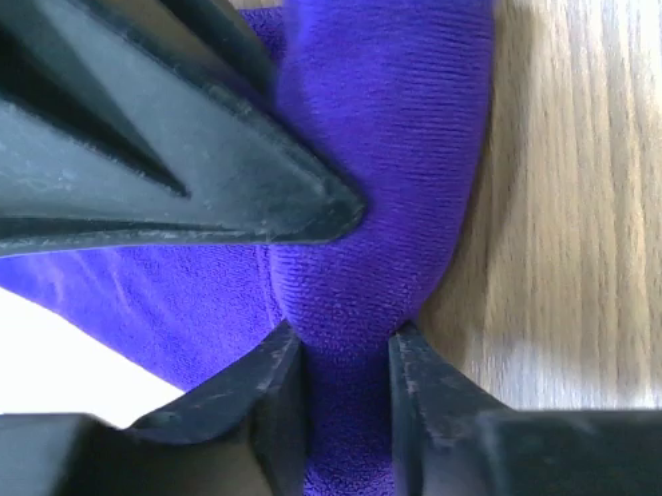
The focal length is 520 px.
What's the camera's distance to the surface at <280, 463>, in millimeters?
87 mm.
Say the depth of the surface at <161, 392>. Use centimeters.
28.0 cm.
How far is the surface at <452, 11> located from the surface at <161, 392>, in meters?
0.243 m.
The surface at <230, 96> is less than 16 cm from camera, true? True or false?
True.
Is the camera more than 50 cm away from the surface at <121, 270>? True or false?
False.
